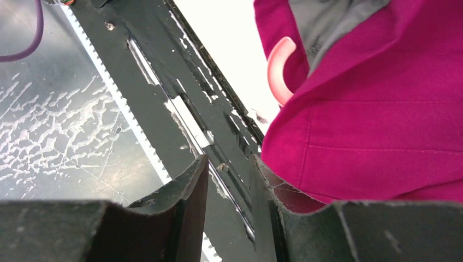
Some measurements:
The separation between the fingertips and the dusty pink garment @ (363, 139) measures 0.113 m.
